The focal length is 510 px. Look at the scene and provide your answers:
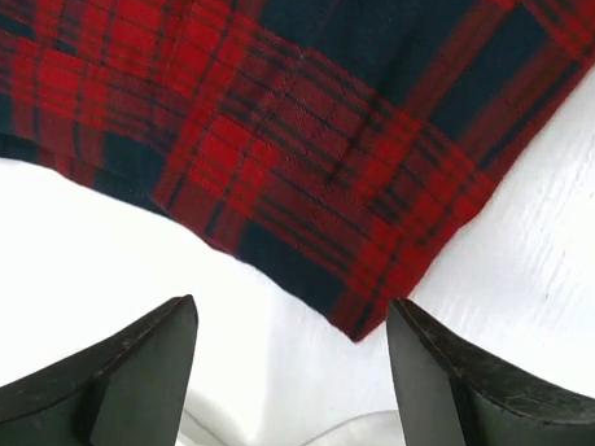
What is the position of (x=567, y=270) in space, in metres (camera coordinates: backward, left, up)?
(-0.180, -0.098, -0.017)

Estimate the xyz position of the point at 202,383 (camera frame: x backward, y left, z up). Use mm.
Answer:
(-237, 45, -76)

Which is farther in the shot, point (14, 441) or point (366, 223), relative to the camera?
point (366, 223)

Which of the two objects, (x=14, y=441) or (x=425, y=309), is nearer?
(x=14, y=441)

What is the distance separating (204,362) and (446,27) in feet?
0.566

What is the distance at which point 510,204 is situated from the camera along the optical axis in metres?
0.182

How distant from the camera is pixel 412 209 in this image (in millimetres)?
190

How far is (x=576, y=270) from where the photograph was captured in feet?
0.589

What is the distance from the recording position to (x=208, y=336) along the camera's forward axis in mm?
231

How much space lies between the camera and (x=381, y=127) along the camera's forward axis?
0.187 metres

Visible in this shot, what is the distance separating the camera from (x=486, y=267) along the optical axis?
7.44 inches

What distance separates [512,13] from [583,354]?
0.408 ft

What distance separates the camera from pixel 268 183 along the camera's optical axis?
20.0cm

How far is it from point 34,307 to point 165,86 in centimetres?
13.6

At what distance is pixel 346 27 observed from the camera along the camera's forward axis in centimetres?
18.2

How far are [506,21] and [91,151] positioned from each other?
169mm

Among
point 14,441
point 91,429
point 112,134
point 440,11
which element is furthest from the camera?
point 112,134

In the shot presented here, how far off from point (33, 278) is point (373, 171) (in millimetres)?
178

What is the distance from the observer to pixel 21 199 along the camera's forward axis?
0.245 m

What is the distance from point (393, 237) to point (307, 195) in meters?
0.037

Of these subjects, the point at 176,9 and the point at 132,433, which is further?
the point at 176,9

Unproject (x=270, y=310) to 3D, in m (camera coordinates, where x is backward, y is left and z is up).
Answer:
(-0.220, 0.012, -0.038)

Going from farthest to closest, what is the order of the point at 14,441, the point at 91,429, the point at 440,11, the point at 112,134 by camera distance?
the point at 112,134, the point at 440,11, the point at 91,429, the point at 14,441
